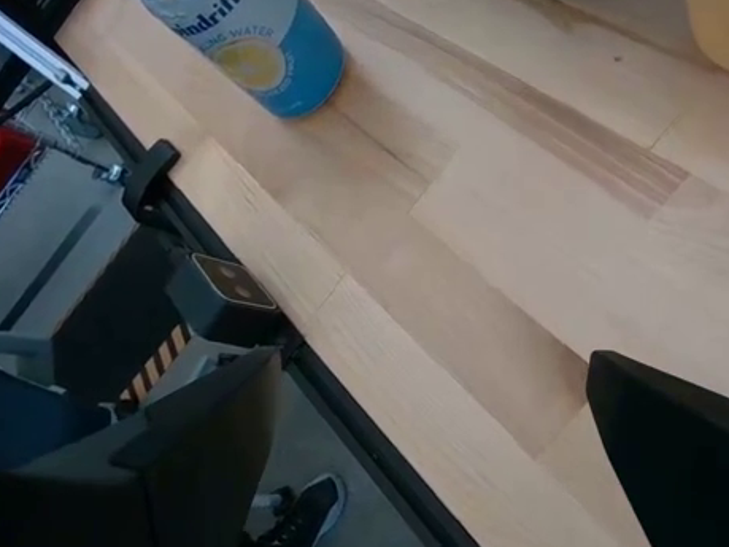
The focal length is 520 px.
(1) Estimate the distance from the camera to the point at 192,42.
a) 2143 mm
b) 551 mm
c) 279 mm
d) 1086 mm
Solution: c)
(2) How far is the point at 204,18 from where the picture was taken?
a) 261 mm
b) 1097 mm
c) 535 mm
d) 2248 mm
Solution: a)
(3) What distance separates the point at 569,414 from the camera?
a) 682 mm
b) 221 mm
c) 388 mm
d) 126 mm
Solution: b)
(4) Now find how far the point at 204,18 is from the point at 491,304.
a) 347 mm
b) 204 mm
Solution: b)
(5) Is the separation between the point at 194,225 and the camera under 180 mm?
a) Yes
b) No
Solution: b)
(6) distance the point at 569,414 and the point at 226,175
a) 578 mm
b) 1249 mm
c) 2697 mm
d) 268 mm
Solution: d)
